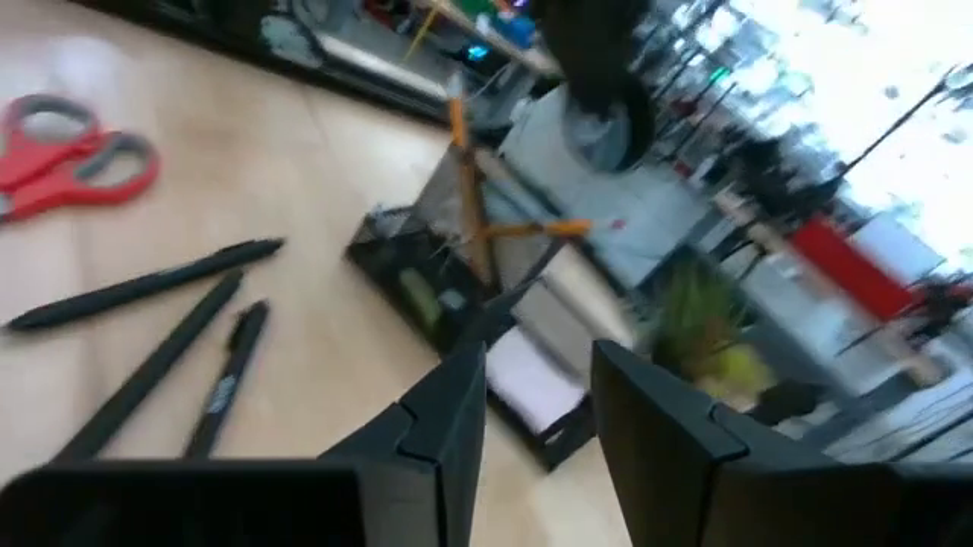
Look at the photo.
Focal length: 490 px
In standard image coordinates, where y grows downward, which of the red-handled scissors near column 49, row 167 or the black pen near column 93, row 303 has the smaller y value?
[a] the black pen
[b] the red-handled scissors
b
Zoomed in at the top of this image and scrolling down, which of the black pen near column 93, row 303 or the red-handled scissors near column 49, row 167 comes into view first?
[a] the red-handled scissors
[b] the black pen
a
If this photo were printed and then turned round through a half circle, which side would the red-handled scissors near column 49, row 167 be on, right or left?
[a] left
[b] right
b
